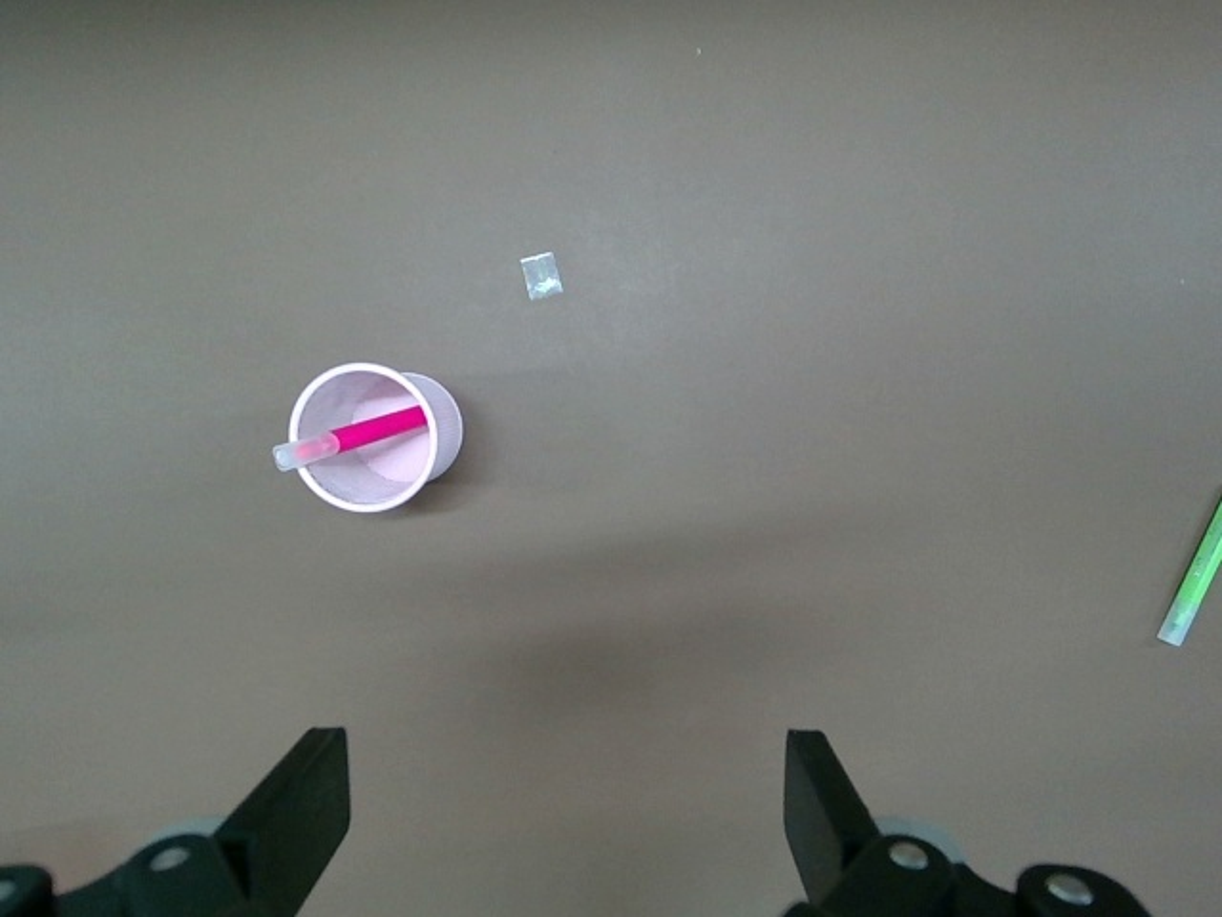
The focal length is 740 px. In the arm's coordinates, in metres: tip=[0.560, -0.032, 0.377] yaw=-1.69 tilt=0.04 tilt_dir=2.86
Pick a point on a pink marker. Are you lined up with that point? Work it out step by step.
Pink marker: at (298, 453)
Spot straight below the gripper: (606, 487)
Gap right in the image ≈ -0.180 m
Gap up in the image ≈ 0.038 m
Image right, in the arm's axes = (cos(yaw), sin(yaw)) = (cos(-1.69), sin(-1.69)) = (-0.119, -0.993)
Image up, in the arm's axes = (-sin(yaw), cos(yaw)) = (0.993, -0.119)
Move = gap right × image right + gap up × image up = -0.180 × (-0.119, -0.993) + 0.038 × (0.993, -0.119) = (0.059, 0.174) m
Goal = tip + move = (0.560, -0.032) + (0.059, 0.174) = (0.619, 0.142) m
Distance to move = √(0.059² + 0.174²) = 0.184 m
Lined up (within 0.02 m)? 0.184 ≥ 0.02, so no
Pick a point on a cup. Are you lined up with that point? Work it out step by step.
Cup: at (371, 478)
Spot straight below the gripper: (606, 487)
Gap right in the image ≈ -0.164 m
Gap up in the image ≈ 0.013 m
Image right, in the arm's axes = (cos(yaw), sin(yaw)) = (cos(-1.69), sin(-1.69)) = (-0.119, -0.993)
Image up, in the arm's axes = (-sin(yaw), cos(yaw)) = (0.993, -0.119)
Move = gap right × image right + gap up × image up = -0.164 × (-0.119, -0.993) + 0.013 × (0.993, -0.119) = (0.032, 0.161) m
Goal = tip + move = (0.560, -0.032) + (0.032, 0.161) = (0.592, 0.129) m
Distance to move = √(0.032² + 0.161²) = 0.164 m
Lined up (within 0.02 m)? 0.164 ≥ 0.02, so no
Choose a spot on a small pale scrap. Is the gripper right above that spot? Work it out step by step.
Small pale scrap: at (541, 272)
Spot straight below the gripper: (606, 487)
Gap right in the image ≈ -0.044 m
Gap up in the image ≈ 0.155 m
Image right, in the arm's axes = (cos(yaw), sin(yaw)) = (cos(-1.69), sin(-1.69)) = (-0.119, -0.993)
Image up, in the arm's axes = (-sin(yaw), cos(yaw)) = (0.993, -0.119)
Move = gap right × image right + gap up × image up = -0.044 × (-0.119, -0.993) + 0.155 × (0.993, -0.119) = (0.159, 0.025) m
Goal = tip + move = (0.560, -0.032) + (0.159, 0.025) = (0.719, -0.007) m
Distance to move = √(0.159² + 0.025²) = 0.161 m
Lined up (within 0.02 m)? 0.161 ≥ 0.02, so no
